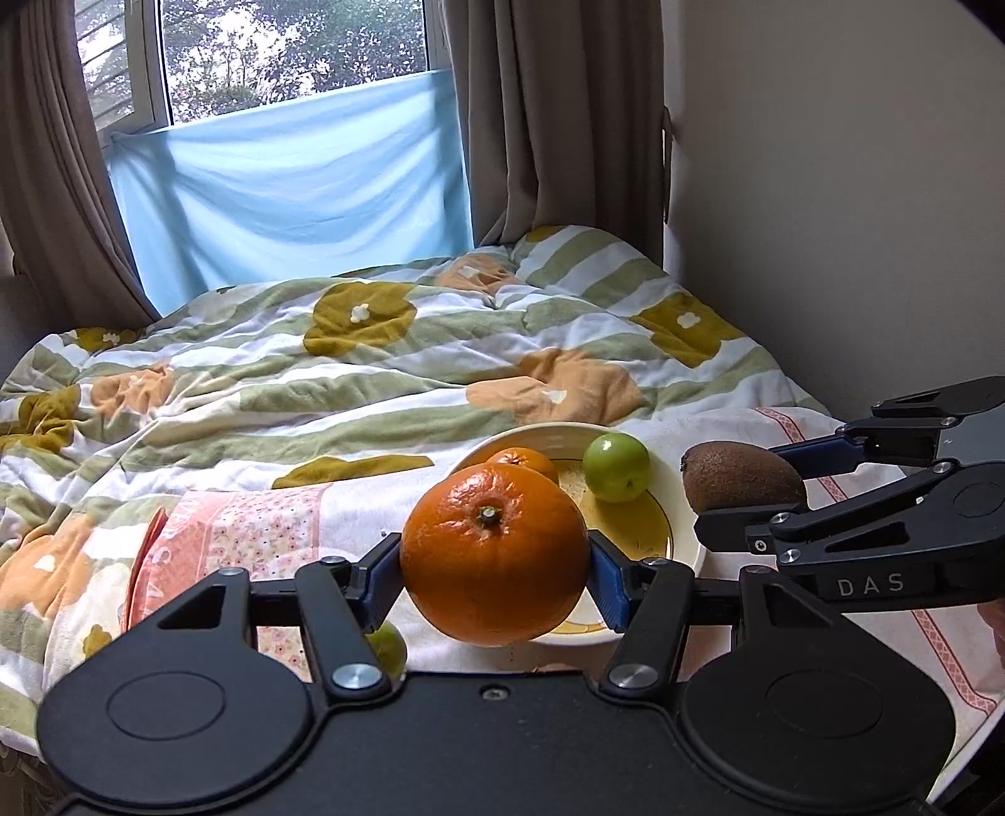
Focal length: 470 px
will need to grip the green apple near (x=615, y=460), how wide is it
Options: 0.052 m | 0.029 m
0.052 m
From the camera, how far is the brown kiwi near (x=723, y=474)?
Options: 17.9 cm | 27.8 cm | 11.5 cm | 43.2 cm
17.9 cm
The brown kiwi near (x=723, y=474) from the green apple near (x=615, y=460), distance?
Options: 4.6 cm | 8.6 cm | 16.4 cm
16.4 cm
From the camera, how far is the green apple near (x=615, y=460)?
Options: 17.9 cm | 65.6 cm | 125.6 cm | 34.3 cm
34.3 cm
